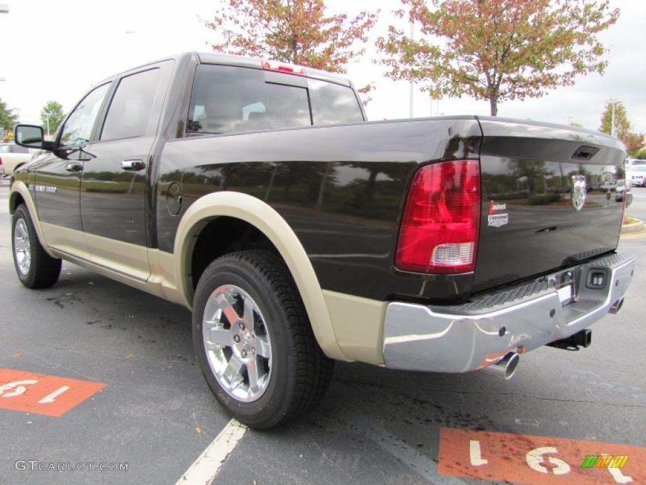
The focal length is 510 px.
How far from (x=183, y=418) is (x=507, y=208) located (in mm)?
1933

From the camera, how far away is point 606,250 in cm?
296

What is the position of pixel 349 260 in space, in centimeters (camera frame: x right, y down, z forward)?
(11, 7, 201)

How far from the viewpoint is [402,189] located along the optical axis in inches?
72.7

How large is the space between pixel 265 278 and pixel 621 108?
67333mm

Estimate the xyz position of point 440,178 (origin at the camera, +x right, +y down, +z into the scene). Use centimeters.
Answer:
(42, -23, 181)

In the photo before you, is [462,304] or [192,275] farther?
[192,275]

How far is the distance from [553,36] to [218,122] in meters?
8.05

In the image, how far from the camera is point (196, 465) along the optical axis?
229 centimetres

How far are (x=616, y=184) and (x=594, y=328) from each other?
175cm

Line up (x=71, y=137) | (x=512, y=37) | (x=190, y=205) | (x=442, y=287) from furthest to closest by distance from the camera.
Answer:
(x=512, y=37) → (x=71, y=137) → (x=190, y=205) → (x=442, y=287)

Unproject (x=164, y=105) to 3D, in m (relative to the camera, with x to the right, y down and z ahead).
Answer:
(-0.98, -0.85, 3.14)

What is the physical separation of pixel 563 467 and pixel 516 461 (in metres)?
0.20

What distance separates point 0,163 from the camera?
74.4 feet

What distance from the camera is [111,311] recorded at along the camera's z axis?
14.8 feet

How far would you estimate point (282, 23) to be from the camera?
1159 centimetres

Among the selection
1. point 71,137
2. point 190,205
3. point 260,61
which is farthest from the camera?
point 71,137

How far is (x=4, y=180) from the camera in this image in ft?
85.5

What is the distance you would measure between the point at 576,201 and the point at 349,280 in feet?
4.18

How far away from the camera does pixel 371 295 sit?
77.1 inches

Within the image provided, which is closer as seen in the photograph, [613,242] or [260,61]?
[613,242]

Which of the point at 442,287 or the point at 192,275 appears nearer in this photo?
the point at 442,287

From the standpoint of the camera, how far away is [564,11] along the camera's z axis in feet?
30.8
